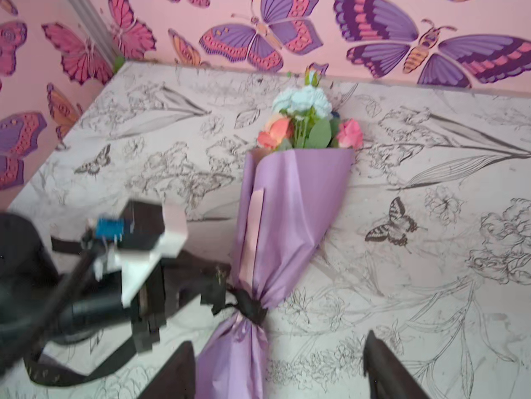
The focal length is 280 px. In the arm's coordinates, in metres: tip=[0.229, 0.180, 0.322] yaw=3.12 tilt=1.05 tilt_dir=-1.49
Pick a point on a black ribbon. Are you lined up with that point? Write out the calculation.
Black ribbon: pixel (249, 305)
Spot straight below the gripper: (323, 382)
Error right in the image: about -0.085 m
Error up in the image: about 0.078 m
Image right, in the arm's axes = (cos(yaw), sin(yaw)) = (cos(3.12), sin(3.12)) = (-1.000, 0.022)
Image up, in the arm's axes = (-sin(yaw), cos(yaw)) = (-0.022, -1.000)
Move = error right * image right + error up * image up = -0.085 * (-1.000, 0.022) + 0.078 * (-0.022, -1.000) = (0.083, -0.080) m
Goal = tip + move = (0.229, 0.180) + (0.083, -0.080) = (0.312, 0.100) m
Length of the move = sqrt(0.083^2 + (-0.080)^2) = 0.115 m
Lined up (within 0.02 m)? 0.115 >= 0.02, so no
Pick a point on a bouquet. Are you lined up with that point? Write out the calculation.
Bouquet: pixel (296, 171)
Spot straight below the gripper: (323, 382)
Error right in the image: about -0.011 m
Error up in the image: about 0.237 m
Image right, in the arm's axes = (cos(yaw), sin(yaw)) = (cos(3.12), sin(3.12)) = (-1.000, 0.022)
Image up, in the arm's axes = (-sin(yaw), cos(yaw)) = (-0.022, -1.000)
Move = error right * image right + error up * image up = -0.011 * (-1.000, 0.022) + 0.237 * (-0.022, -1.000) = (0.006, -0.237) m
Goal = tip + move = (0.229, 0.180) + (0.006, -0.237) = (0.235, -0.057) m
Length of the move = sqrt(0.006^2 + (-0.237)^2) = 0.237 m
Lined up (within 0.02 m)? 0.237 >= 0.02, so no
